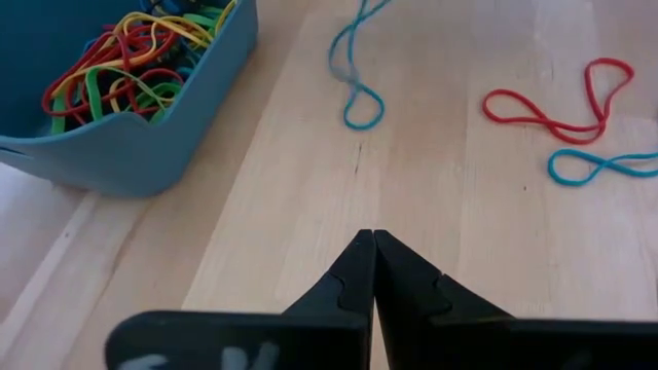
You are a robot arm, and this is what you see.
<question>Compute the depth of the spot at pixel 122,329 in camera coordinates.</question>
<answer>Roughly 36 mm from the viewpoint.</answer>
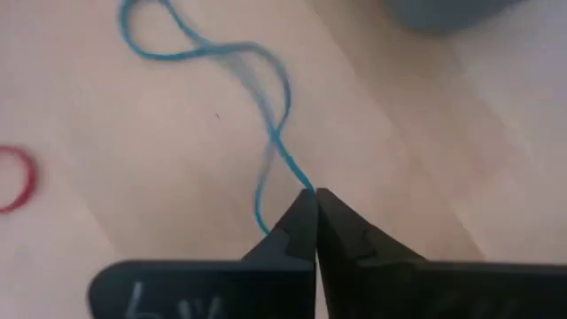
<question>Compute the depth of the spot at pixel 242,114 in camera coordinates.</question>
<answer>Roughly 133 mm from the viewpoint.</answer>
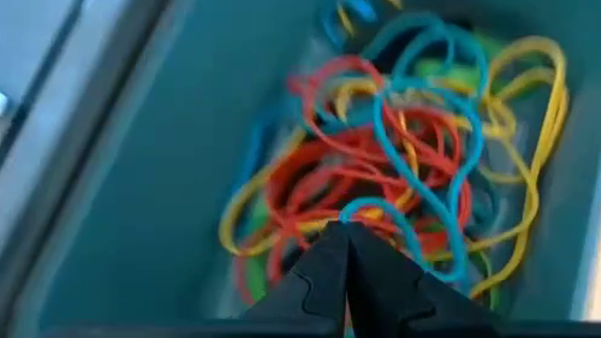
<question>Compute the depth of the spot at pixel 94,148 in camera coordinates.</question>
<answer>Roughly 217 mm from the viewpoint.</answer>
